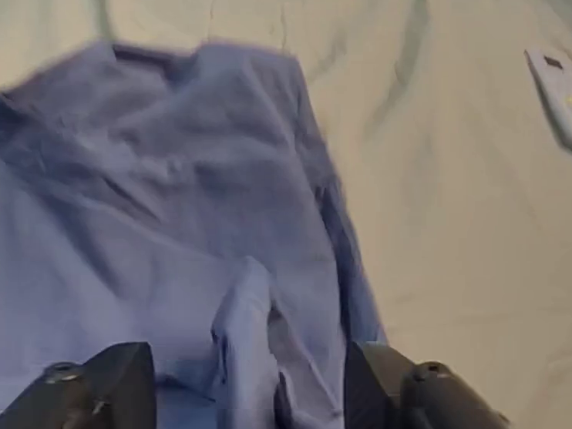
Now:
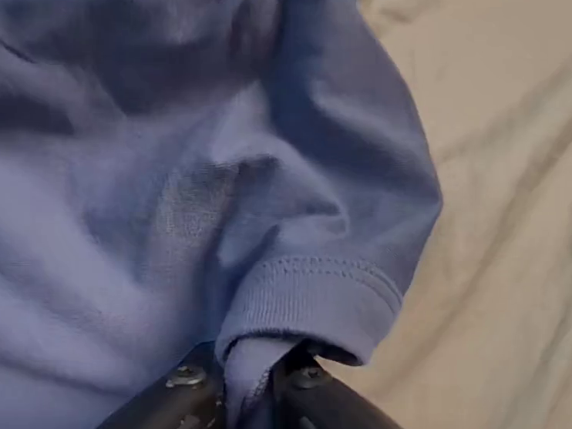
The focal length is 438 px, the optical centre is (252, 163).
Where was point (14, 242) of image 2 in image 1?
out of view
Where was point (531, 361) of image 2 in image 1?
out of view
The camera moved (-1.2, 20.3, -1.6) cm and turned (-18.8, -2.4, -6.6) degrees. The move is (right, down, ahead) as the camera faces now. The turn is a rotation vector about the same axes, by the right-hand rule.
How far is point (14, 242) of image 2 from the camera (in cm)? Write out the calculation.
In image 1: out of view, so can't triangulate
Depth ≈ 12.5 cm
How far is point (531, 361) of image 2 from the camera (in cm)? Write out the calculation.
In image 1: out of view, so can't triangulate
Depth ≈ 13.1 cm
